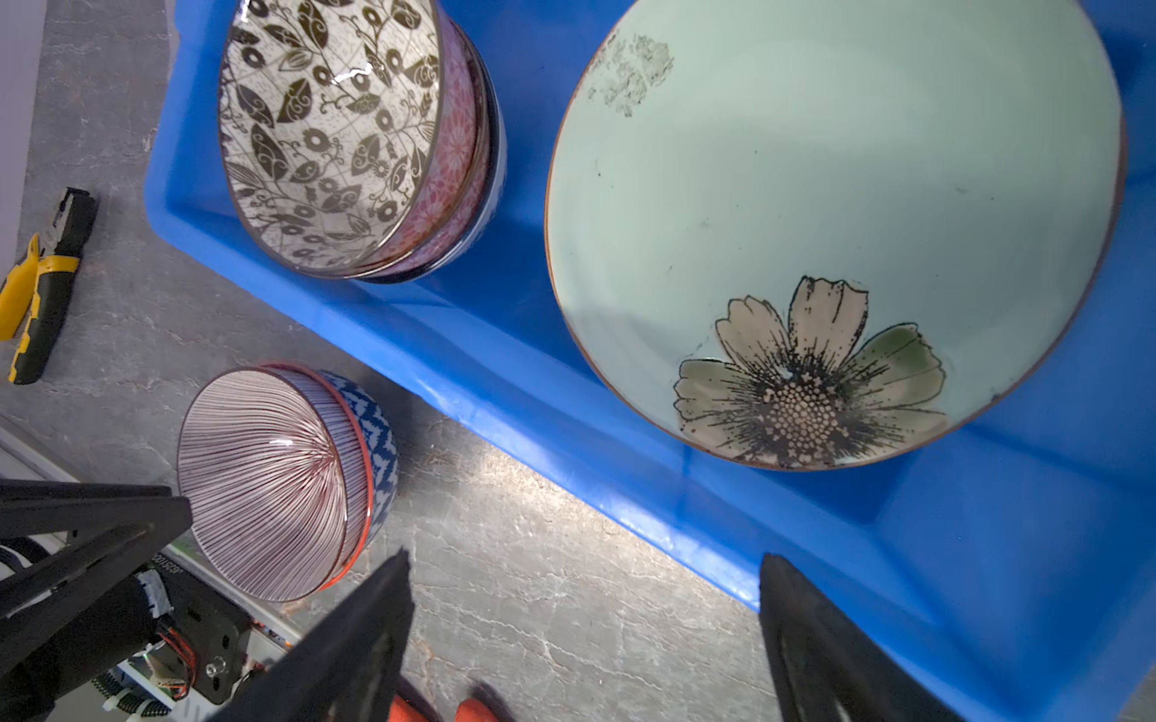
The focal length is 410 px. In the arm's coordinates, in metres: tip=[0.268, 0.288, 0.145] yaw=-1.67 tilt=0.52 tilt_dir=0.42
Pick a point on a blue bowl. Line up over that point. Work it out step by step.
Blue bowl: at (379, 431)
Going straight down, the gripper lands at: (610, 515)
Error right in the image ≈ -0.139 m
Error up in the image ≈ 0.006 m
Image right, in the arm's axes = (cos(yaw), sin(yaw)) = (cos(-1.67), sin(-1.67)) = (-0.099, -0.995)
Image up, in the arm's axes = (-sin(yaw), cos(yaw)) = (0.995, -0.099)
Move = error right × image right + error up × image up = -0.139 × (-0.099, -0.995) + 0.006 × (0.995, -0.099) = (0.020, 0.138) m
Target = tip + move = (0.268, 0.288) + (0.020, 0.138) = (0.288, 0.426) m
Distance to move = √(0.020² + 0.138²) = 0.139 m
Lined up before the move (within 0.02 m)? 0.139 ≥ 0.02, so no
